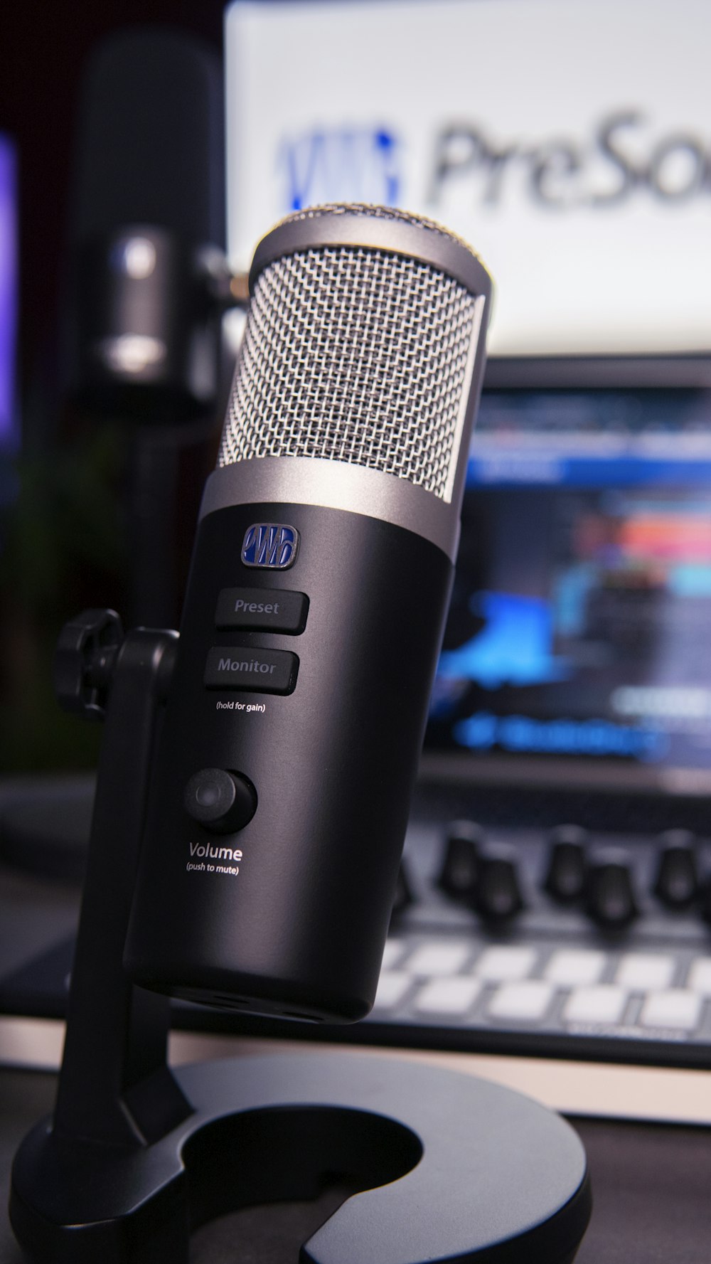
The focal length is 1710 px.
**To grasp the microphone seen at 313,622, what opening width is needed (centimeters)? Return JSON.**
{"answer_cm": 5.6}

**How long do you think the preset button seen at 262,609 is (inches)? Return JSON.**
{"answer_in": 0.8}

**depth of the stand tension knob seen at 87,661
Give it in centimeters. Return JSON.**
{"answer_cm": 41.8}

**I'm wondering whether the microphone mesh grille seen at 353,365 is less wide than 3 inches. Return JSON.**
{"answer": true}

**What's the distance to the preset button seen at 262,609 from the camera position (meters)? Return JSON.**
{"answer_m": 0.369}

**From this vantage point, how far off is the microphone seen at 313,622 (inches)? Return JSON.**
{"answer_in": 14.5}

